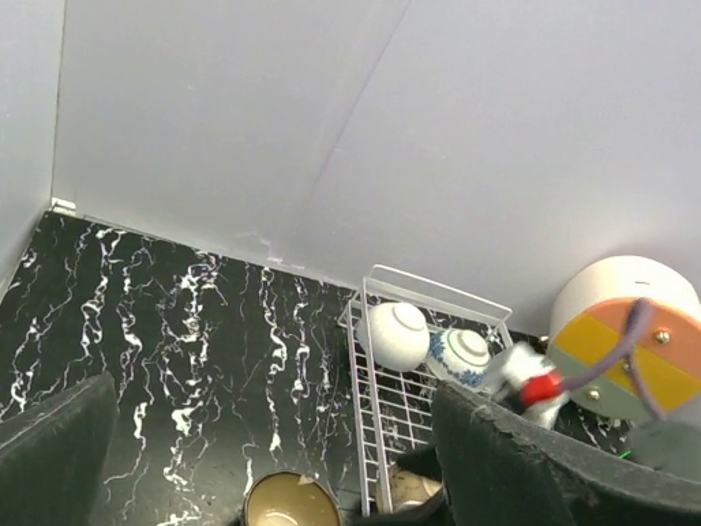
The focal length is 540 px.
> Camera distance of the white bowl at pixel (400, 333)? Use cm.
Estimated at 78.8 centimeters.
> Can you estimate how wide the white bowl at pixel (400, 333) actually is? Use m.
Somewhere near 0.104 meters.
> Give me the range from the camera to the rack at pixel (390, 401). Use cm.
I'd say 82.0 centimeters.
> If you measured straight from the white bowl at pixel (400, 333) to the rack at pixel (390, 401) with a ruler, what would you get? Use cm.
Somewhere around 11.1 centimeters.
